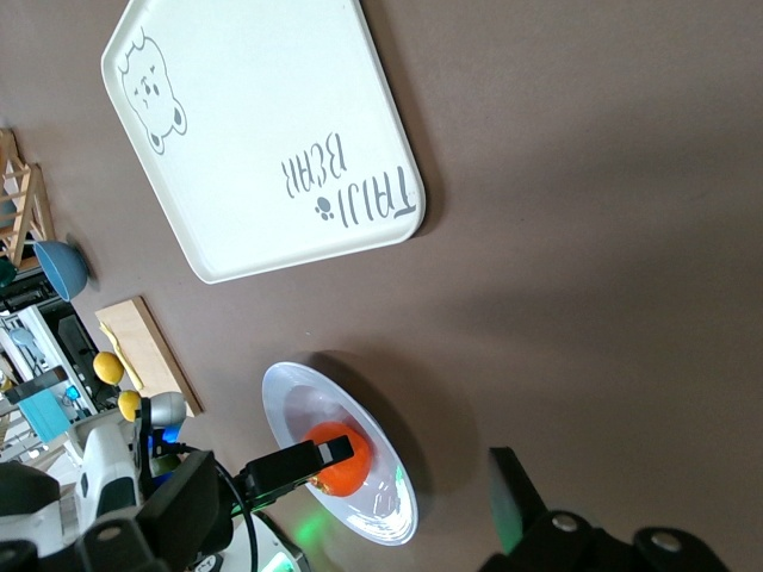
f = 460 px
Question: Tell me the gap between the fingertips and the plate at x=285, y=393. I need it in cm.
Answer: 35.2

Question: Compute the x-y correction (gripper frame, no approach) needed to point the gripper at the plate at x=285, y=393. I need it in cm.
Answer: 9.3 to the left, then 9.3 down

